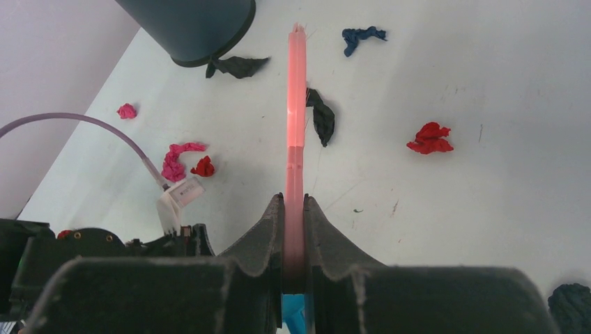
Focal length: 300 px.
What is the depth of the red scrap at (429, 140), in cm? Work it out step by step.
Real span: about 3.9 cm
Endpoints: (427, 123), (431, 153)
Span in pixels = sqrt((431 - 427)^2 + (153 - 123)^2) = 30 px
Distance from the camera = focal length * real span / span in pixels = 300 * 3.9 / 30 = 39.0 cm
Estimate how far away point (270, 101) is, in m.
0.524
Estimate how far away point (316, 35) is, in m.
0.548
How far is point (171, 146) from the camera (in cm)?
54.3
